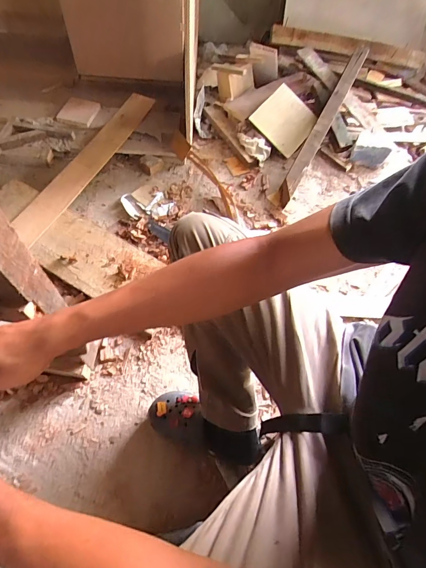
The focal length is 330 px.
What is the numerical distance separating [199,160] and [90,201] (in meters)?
0.404

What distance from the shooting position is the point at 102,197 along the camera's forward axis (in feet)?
3.583

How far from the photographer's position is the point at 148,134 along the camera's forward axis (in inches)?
46.16

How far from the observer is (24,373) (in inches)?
14.27

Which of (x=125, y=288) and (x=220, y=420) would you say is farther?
(x=220, y=420)

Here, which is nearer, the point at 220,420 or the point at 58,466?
the point at 220,420

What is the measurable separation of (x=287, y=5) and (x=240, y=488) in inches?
69.32

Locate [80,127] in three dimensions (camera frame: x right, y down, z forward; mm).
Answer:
(-463, -547, 1171)

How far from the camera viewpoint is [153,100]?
47.95 inches

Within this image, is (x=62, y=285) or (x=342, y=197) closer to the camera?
(x=62, y=285)

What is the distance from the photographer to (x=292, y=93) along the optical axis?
1258mm

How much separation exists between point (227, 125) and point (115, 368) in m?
0.953

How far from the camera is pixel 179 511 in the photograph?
656mm

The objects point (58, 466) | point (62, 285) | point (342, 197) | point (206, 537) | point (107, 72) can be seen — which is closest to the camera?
point (206, 537)

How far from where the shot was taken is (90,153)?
3.678 ft

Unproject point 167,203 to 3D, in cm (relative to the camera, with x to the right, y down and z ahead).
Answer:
(-14.8, -26.1, 108.9)

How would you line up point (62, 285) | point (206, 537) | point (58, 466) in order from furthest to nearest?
point (62, 285) > point (58, 466) > point (206, 537)

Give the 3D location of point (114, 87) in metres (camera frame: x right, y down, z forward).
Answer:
(-0.374, -0.744, 1.265)

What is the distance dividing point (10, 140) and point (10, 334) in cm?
100.9

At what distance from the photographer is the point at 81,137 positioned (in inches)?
45.97

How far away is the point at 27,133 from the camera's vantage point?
1.116 meters

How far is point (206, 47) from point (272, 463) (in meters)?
1.614

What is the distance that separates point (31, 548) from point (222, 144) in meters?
1.224
